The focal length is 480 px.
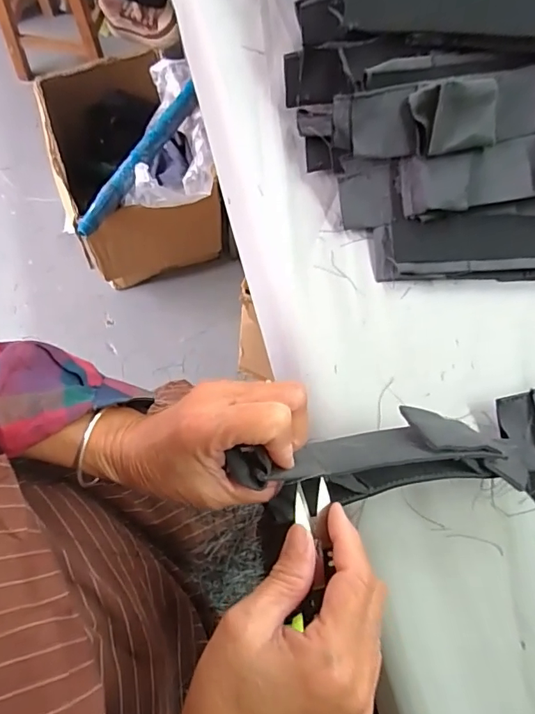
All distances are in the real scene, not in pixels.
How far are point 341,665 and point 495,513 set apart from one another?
0.648 feet

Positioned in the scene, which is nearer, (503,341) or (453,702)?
(453,702)

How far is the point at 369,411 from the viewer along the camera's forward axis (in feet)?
1.198

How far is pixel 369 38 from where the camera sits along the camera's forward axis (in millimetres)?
431

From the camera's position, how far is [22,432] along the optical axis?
0.272 meters

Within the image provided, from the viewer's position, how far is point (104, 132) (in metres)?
1.226

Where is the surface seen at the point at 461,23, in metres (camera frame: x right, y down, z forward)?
(0.136, -0.234, 0.382)

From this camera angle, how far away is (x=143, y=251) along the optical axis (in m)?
1.073

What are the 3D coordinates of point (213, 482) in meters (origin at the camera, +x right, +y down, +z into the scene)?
(-0.030, 0.070, 0.256)

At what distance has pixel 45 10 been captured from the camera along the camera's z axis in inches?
61.08

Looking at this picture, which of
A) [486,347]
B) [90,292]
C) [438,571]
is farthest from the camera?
[90,292]

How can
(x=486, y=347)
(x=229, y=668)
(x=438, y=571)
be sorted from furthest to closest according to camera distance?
(x=486, y=347) > (x=438, y=571) > (x=229, y=668)

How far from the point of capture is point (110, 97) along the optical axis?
46.96 inches

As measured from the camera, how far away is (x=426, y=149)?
386 millimetres

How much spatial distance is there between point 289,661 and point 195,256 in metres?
1.037

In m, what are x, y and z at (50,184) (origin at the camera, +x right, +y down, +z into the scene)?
(-0.600, -0.461, 1.333)

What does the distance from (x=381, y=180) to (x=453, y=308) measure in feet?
0.384

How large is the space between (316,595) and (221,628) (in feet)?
0.162

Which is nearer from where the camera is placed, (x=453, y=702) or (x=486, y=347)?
(x=453, y=702)

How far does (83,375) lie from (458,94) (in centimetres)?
32.5

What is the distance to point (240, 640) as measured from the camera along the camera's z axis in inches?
8.07

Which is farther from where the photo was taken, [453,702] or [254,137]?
[254,137]

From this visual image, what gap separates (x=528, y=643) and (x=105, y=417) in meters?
0.312
